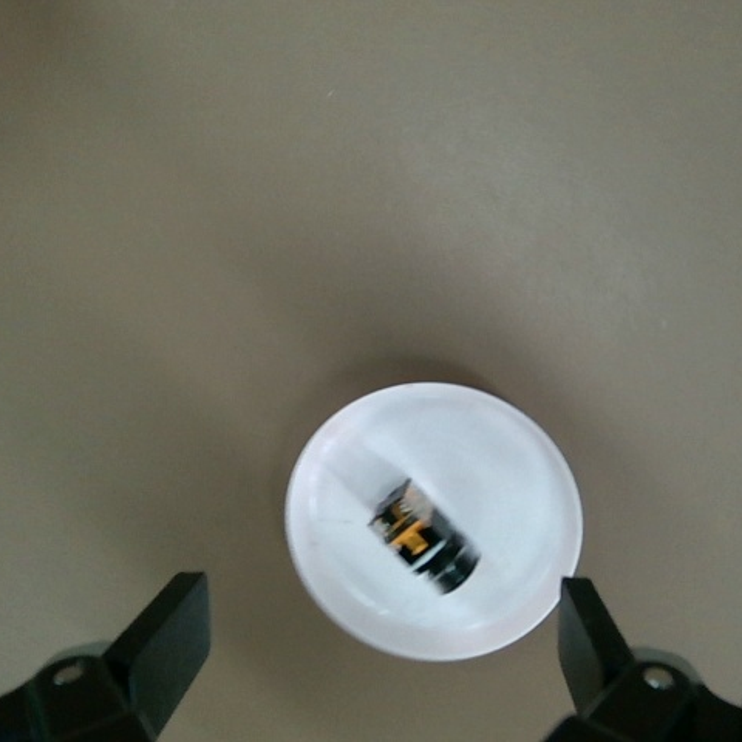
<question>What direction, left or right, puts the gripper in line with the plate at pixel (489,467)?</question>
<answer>right</answer>
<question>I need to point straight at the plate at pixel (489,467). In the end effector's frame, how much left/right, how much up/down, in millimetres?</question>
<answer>50 mm right, then 23 mm down</answer>
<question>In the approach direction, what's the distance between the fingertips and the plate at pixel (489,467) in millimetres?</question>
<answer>~206 mm</answer>
